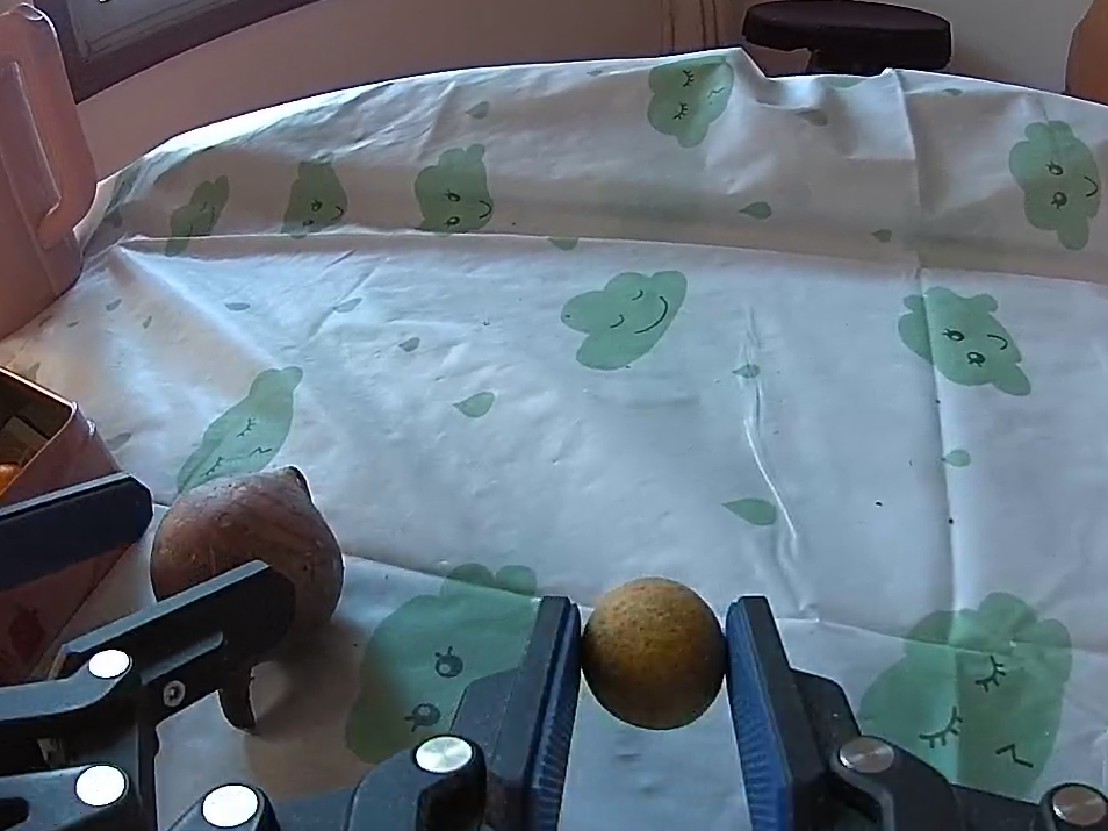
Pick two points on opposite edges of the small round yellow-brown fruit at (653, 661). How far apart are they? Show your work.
Real span: about 2.6 cm
Edges: (653, 578), (653, 729)
Span in the image = 729 - 578 = 151 px
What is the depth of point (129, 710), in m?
0.084
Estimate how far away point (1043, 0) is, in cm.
163.9
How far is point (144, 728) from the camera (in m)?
0.084
